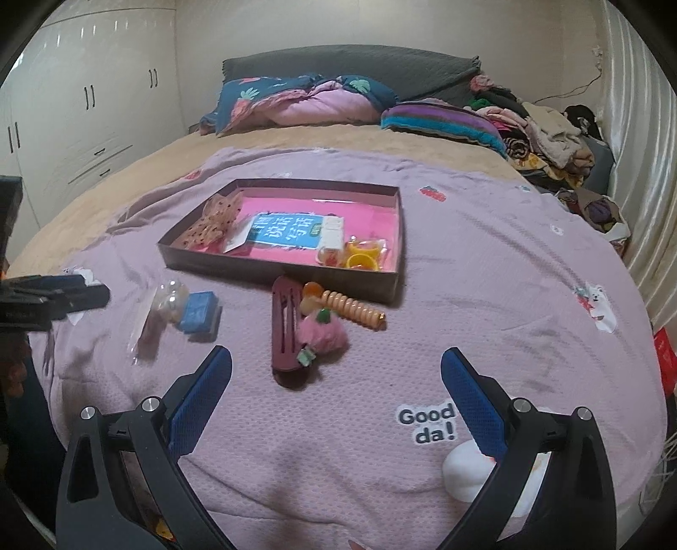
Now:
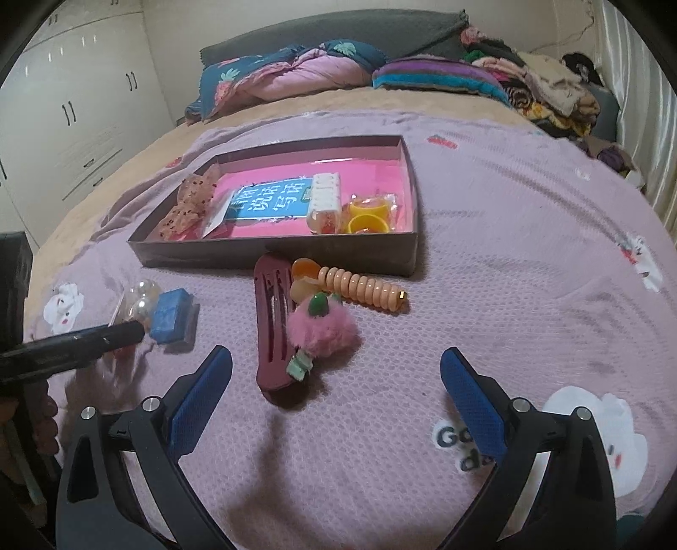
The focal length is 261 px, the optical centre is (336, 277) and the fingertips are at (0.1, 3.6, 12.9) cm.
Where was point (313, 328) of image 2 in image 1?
[318, 331]
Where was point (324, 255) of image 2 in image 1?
[326, 281]
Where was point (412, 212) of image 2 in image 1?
[397, 256]
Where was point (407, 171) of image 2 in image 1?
[398, 219]
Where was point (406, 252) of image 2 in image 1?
[388, 286]
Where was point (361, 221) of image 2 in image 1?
[357, 259]
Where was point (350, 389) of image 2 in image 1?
[339, 378]
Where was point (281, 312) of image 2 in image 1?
[292, 320]
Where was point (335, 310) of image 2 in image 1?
[334, 321]
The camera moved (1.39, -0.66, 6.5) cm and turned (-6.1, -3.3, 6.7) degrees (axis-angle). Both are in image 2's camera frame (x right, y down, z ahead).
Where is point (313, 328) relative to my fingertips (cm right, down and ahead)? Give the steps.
In image 1: (318, 331)
Lens distortion: small
With the camera's turn undone = (318, 331) rotated by (6.1, 3.3, -6.7) degrees = (338, 303)
Disparity in x = 338 − 313 = 25 px
Pixels from centre = 338 − 336 = 2 px
Depth = (focal length × move right − pixels from centre × move ahead) ÷ disparity = (261 × 1.39 − 2 × 6.5) ÷ 25 = (362.79 − 13) ÷ 25 = 349.79 ÷ 25 = 14.0 cm
Right of the camera = (x − centre x) × depth ÷ focal length = (313 − 336) × 14.0 ÷ 261 = -1.2 cm
Down from the camera = (y − centre y) × depth ÷ focal length = (328 − 277) × 14.0 ÷ 261 = 2.7 cm
Offset = (right, down, depth) − fingertips = (-1.2, 2.7, 14.0) − (0.1, 3.6, 12.9) = (-1.3, -0.9, 1.1) cm
Would closing now pinch that exact spot? maybe
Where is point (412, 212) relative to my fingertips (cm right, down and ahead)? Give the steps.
In image 1: (397, 256)
Lens distortion: small
With the camera's turn undone = (397, 256) rotated by (6.1, 3.3, -6.7) degrees = (410, 219)
Disparity in y = 219 − 212 = 7 px, too small to triangulate
Depth by eye ≈ 19.8 cm
Right of the camera ≈ 6.1 cm
Down from the camera ≈ -5.2 cm
Offset = (right, down, depth) − fingertips = (6.1, -5.2, 19.8) − (0.1, 3.6, 12.9) = (6.0, -8.8, 6.9) cm
Would closing now pinch that exact spot? no
